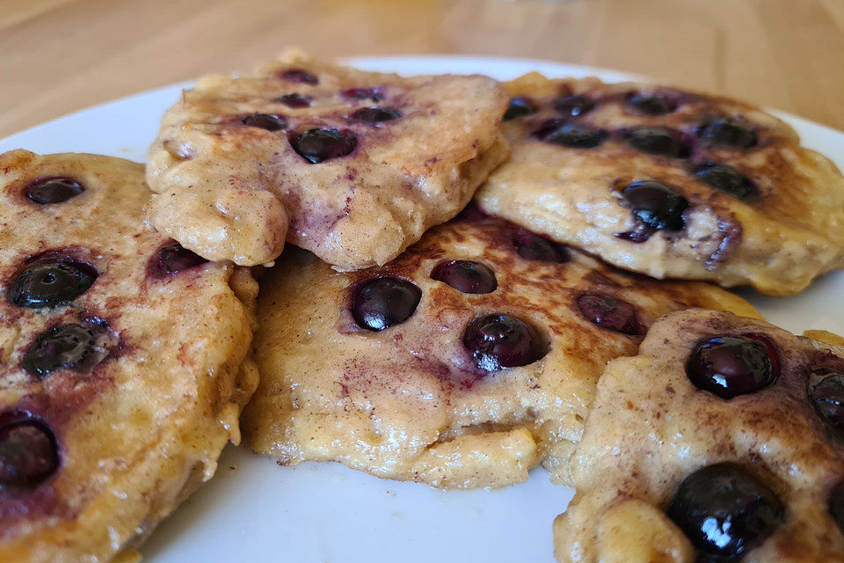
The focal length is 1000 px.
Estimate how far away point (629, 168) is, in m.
0.207
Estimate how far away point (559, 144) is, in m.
0.218
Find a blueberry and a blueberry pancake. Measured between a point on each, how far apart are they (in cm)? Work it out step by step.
Blueberry: pixel (731, 365), depth: about 16.0 cm
Blueberry pancake: pixel (446, 353), depth: about 17.4 cm
Difference in the image plane: about 4.5 cm
Depth difference = 17.4 - 16.0 = 1.4 cm
Distance = sqrt(difference in the image plane^2 + depth difference^2) = sqrt(4.5^2 + 1.4^2) = 4.7 cm
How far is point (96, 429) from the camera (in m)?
0.154
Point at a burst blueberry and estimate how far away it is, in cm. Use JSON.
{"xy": [384, 303], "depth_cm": 18.0}
